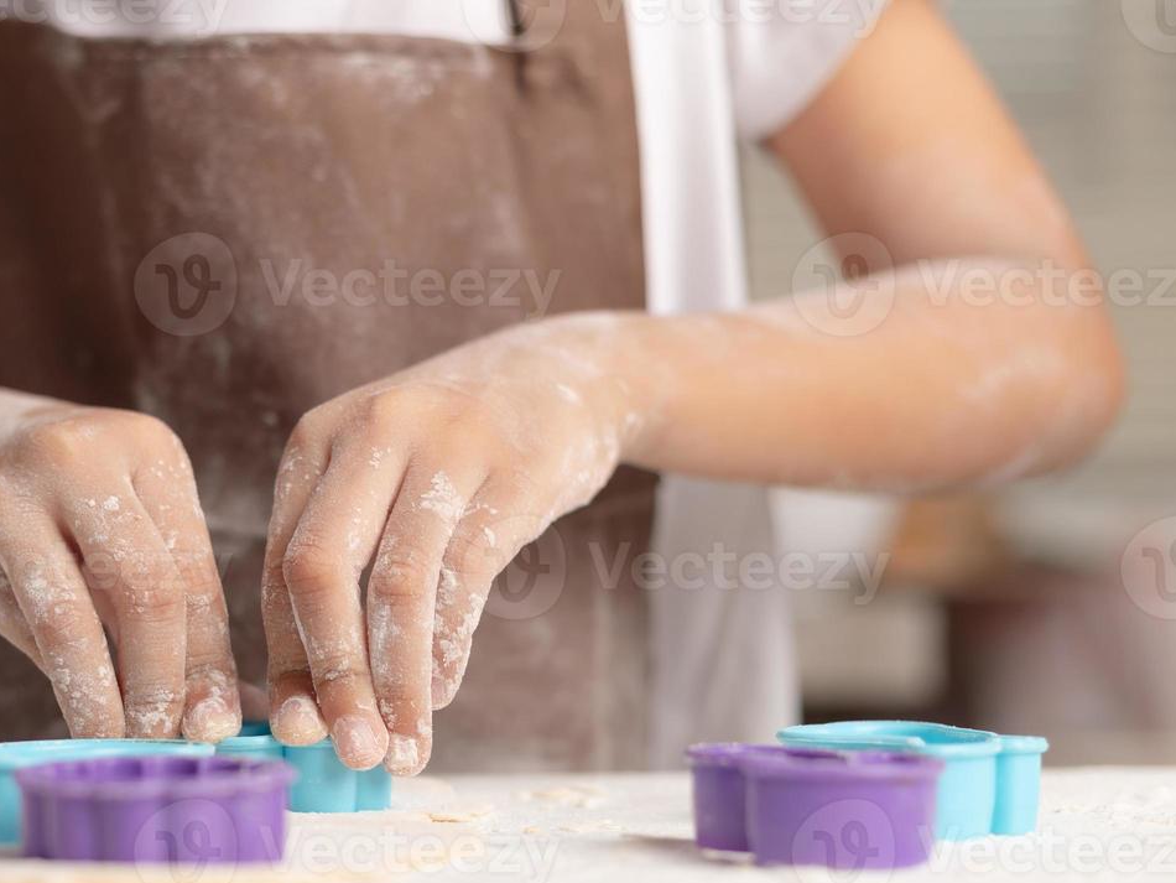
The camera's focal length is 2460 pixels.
1. Please report the distance between the lens and the purple cookie cutter at pixel (155, 810). [cm] Number only.
66.6
2. Answer this for the image: the spot at (890, 347) closer to the camera than the spot at (375, 621)? Reply YES or NO.
NO
3. Please report the distance between the lens and the spot at (164, 510). [cm] Number only.
81.8
4. Tell me the distance between the camera and the spot at (357, 790). [cm] Number only.
80.8
